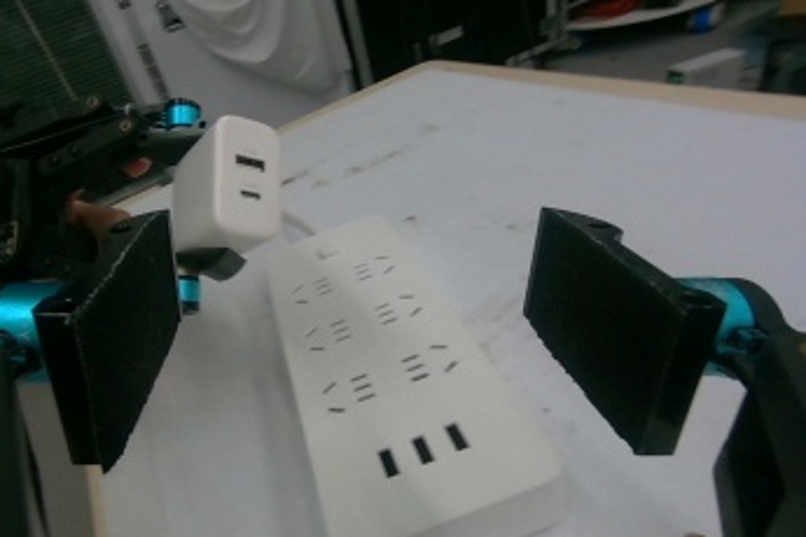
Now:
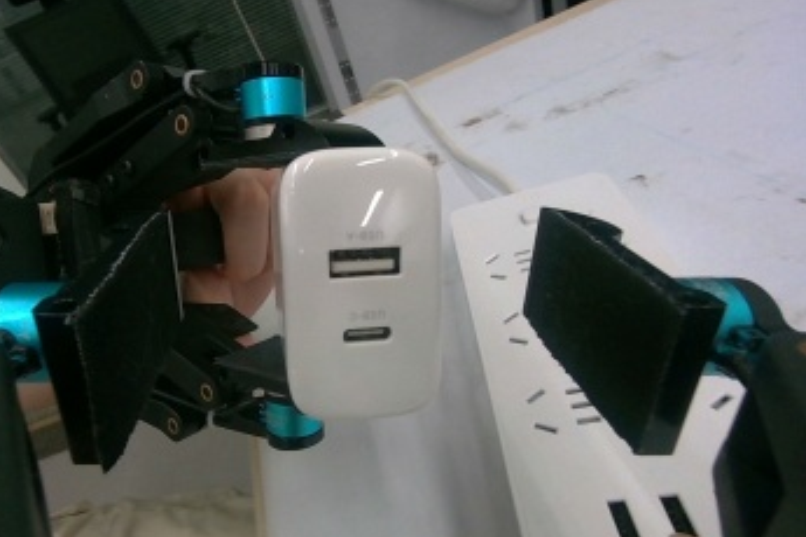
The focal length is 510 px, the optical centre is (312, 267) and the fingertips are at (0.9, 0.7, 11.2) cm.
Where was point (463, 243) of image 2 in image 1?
[276, 279]
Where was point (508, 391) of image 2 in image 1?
[309, 387]
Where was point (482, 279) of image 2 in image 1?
[289, 305]
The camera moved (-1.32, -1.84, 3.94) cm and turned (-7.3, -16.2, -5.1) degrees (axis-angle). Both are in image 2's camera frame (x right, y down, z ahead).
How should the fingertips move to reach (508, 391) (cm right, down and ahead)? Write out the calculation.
Same point in image 1: (309, 387)
Lens distortion: small
With the camera's turn undone = (309, 387) rotated by (7.3, 16.2, 5.1) degrees = (447, 329)
Shift in y = 329 - 391 = -62 px
Pixels from centre = 329 - 267 = 62 px
Depth = (focal length * move down - pixels from centre * move ahead) / shift = (510 * (-1.84) - 62 * 3.94) / (-62) = (-938.4 - 244.28) / (-62) = -1182.68 / (-62) = 19.1 cm
Right of the camera = (x - centre x) * depth / focal length = (508 - 312) * 19.1 / 510 = 7.3 cm
Down from the camera = (y - centre y) * depth / focal length = (391 - 267) * 19.1 / 510 = 4.6 cm
From the fingertips = (right, down, depth) - fingertips = (7.3, 4.6, 19.1) - (0.9, 0.7, 11.2) = (6.4, 3.9, 7.9) cm
Would closing now pinch that exact spot? no
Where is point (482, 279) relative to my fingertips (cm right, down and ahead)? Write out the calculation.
Same point in image 1: (289, 305)
Lens distortion: small
With the camera's turn undone = (289, 305) rotated by (7.3, 16.2, 5.1) degrees = (435, 244)
Shift in x = 435 - 482 = -47 px
Pixels from centre = 435 - 312 = 123 px
Depth = (focal length * move right - pixels from centre * move ahead) / shift = (510 * (-1.32) - 123 * 3.94) / (-47) = (-673.2 - 484.62) / (-47) = -1157.82 / (-47) = 24.6 cm
Right of the camera = (x - centre x) * depth / focal length = (482 - 312) * 24.6 / 510 = 8.2 cm
Down from the camera = (y - centre y) * depth / focal length = (279 - 267) * 24.6 / 510 = 0.6 cm
From the fingertips = (right, down, depth) - fingertips = (8.2, 0.6, 24.6) - (0.9, 0.7, 11.2) = (7.3, -0.1, 13.4) cm
Would closing now pinch that exact spot? no
